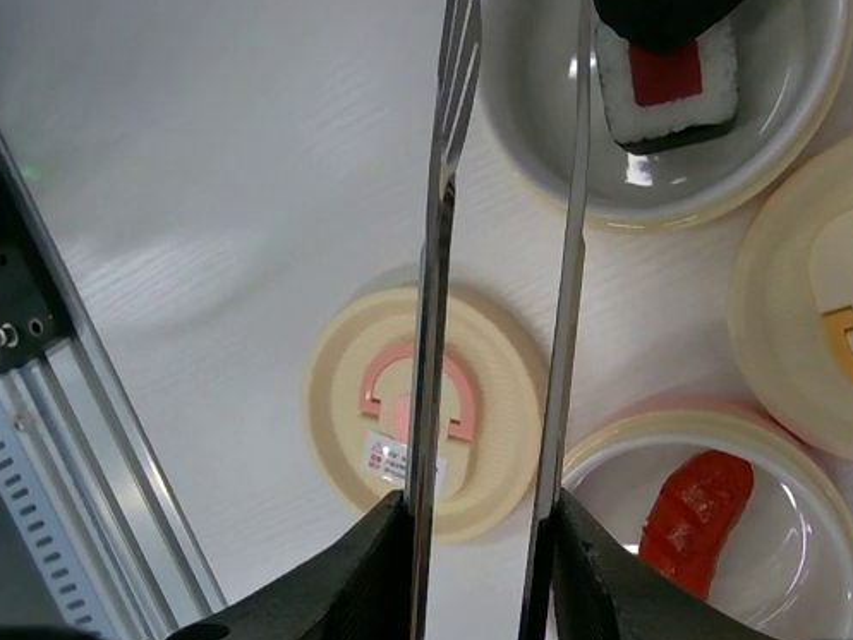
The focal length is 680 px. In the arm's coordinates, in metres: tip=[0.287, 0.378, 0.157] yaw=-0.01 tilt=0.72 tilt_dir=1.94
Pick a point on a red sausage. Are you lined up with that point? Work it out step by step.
Red sausage: at (702, 501)
Where the gripper would land if lowered vertically: (585, 390)
Offset right in the image ≈ 0.049 m
Offset up in the image ≈ -0.027 m
Image right, in the arm's axes = (cos(yaw), sin(yaw)) = (cos(-0.01), sin(-0.01)) = (1.000, -0.010)
Image up, in the arm's axes = (-sin(yaw), cos(yaw)) = (0.010, 1.000)
Move = offset right × image right + offset up × image up = 0.049 × (1.000, -0.010) + (-0.027) × (0.010, 1.000) = (0.049, -0.027) m
Target = tip + move = (0.287, 0.378) + (0.049, -0.027) = (0.336, 0.351) m
Distance to move = √(0.049² + (-0.027)²) = 0.056 m
Lined up (within 0.02 m)? 0.056 ≥ 0.02, so no
